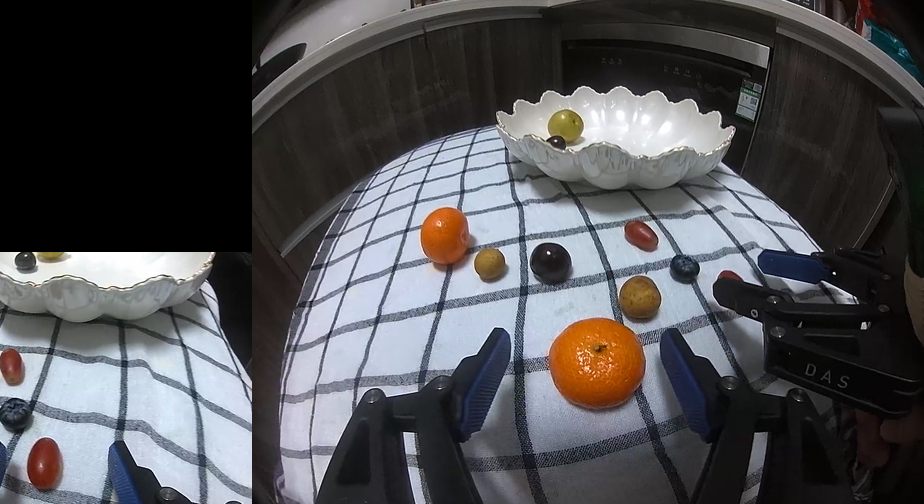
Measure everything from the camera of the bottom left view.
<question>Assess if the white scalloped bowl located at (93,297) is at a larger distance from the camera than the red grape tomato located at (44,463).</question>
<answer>Yes.</answer>
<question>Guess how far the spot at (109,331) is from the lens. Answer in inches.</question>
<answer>Maybe 8.7 in.</answer>
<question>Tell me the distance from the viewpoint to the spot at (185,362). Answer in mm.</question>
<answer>The camera is 202 mm from the spot at (185,362).</answer>
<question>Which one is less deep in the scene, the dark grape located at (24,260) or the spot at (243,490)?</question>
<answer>Closer: the spot at (243,490)</answer>
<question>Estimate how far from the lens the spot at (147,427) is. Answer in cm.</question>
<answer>I'd estimate 15.6 cm.</answer>
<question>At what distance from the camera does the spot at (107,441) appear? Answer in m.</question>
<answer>Depth: 0.147 m.</answer>
